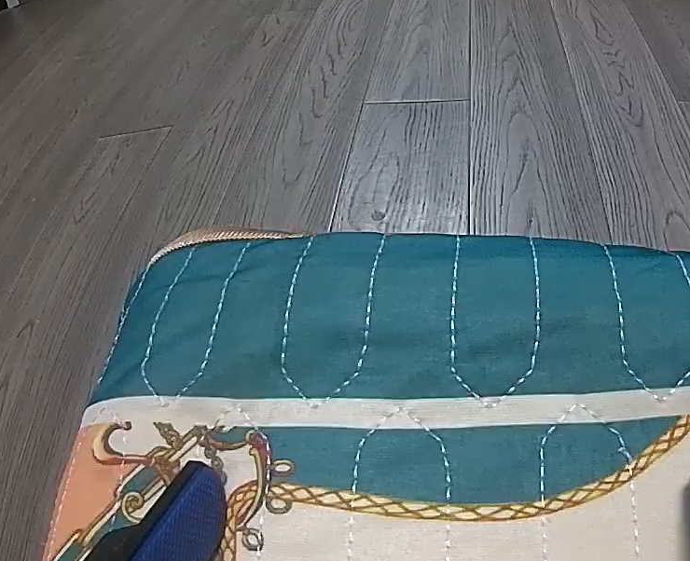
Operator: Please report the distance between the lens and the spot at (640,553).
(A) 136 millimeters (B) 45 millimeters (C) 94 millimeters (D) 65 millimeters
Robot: C
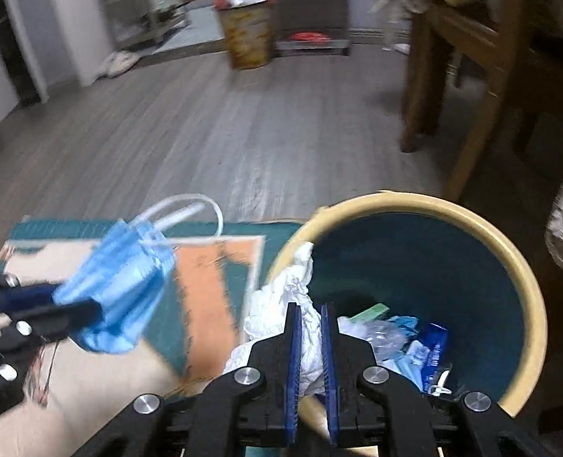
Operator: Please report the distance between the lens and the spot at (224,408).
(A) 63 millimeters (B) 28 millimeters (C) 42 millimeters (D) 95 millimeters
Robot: A
